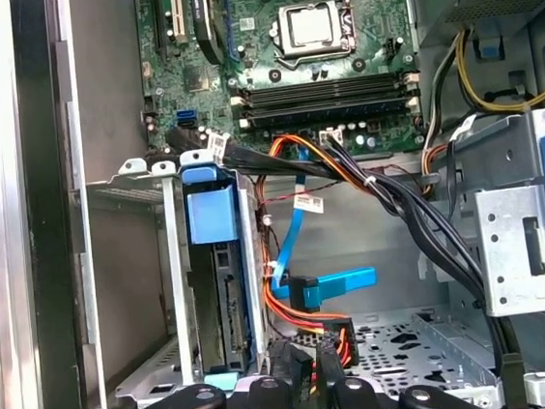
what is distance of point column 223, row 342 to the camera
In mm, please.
198 mm
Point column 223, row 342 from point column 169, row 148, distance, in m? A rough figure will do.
0.19 m
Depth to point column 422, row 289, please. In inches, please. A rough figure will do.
13 in
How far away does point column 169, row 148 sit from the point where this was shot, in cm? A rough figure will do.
34 cm
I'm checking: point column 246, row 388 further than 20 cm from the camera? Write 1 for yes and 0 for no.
0
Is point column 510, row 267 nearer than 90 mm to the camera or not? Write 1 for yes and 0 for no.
0
